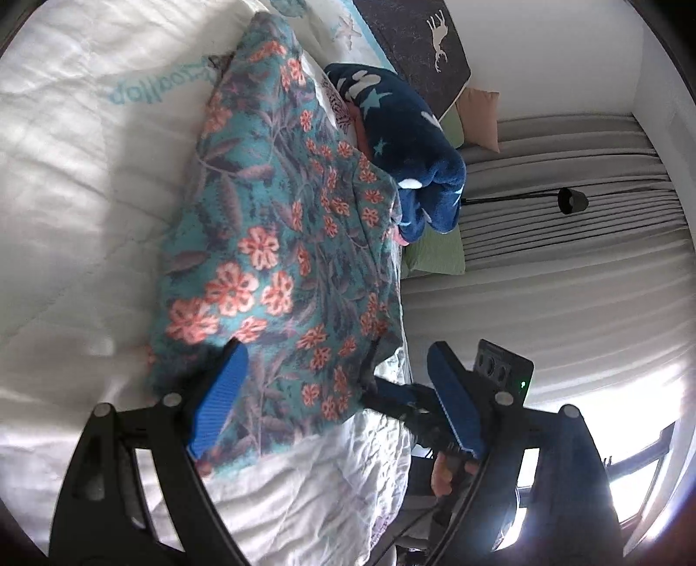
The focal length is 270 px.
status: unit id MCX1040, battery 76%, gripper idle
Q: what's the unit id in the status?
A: MCX1040
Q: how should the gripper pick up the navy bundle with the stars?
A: pinch a thick fold gently and lift slowly so it doesn't come undone.
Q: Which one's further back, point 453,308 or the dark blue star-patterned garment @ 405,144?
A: Point 453,308.
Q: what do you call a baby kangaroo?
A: a joey
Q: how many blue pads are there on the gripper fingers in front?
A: two
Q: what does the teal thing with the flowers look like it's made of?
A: soft woven fabric
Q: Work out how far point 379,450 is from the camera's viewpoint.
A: About 23.9 centimetres.
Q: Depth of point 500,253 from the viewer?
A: About 113.9 centimetres.
